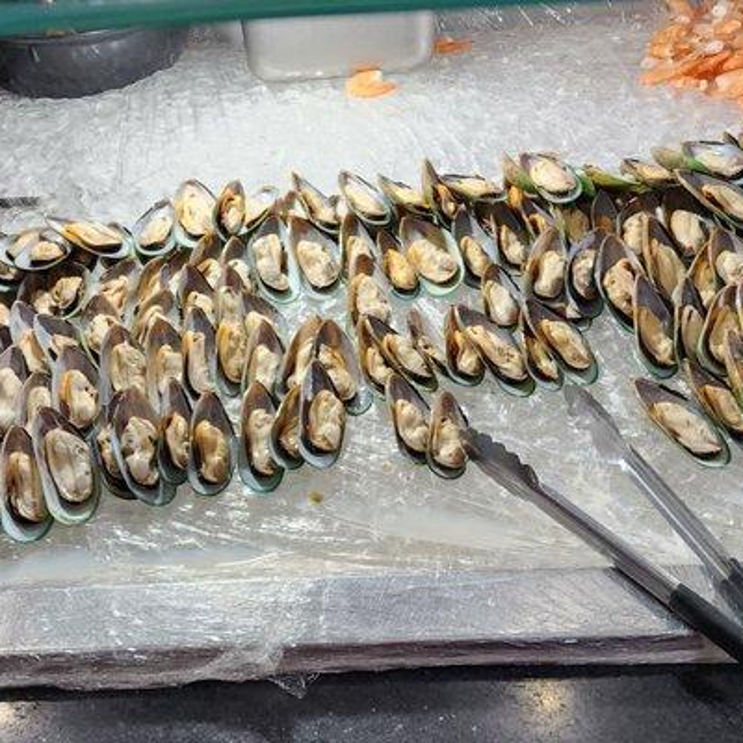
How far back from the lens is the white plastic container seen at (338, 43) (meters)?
Roughly 1.683 m.

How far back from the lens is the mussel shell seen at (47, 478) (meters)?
Roughly 1.129 m.

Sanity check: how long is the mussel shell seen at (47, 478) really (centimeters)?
My estimate is 8.4 cm.

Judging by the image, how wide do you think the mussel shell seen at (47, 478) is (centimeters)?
Looks like 3.7 cm.

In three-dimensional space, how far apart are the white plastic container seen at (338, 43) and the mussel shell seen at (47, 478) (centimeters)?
roughly 71.9 cm

